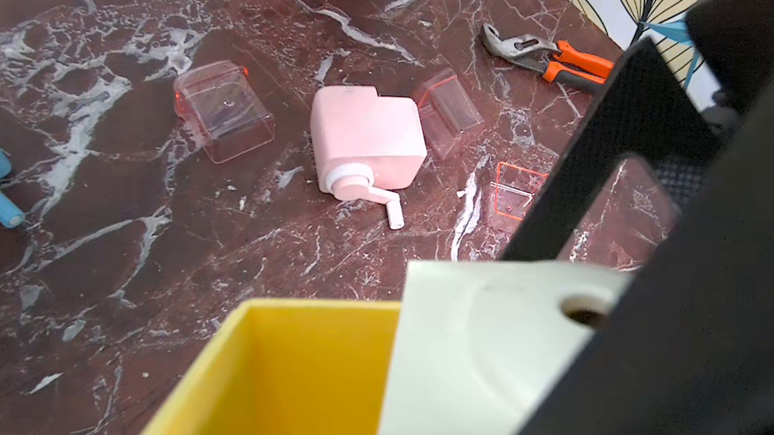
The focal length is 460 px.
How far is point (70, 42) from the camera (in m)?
0.345
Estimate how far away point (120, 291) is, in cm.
28.7
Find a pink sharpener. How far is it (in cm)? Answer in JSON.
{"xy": [369, 146], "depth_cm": 33.7}
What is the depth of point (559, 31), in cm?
58.9
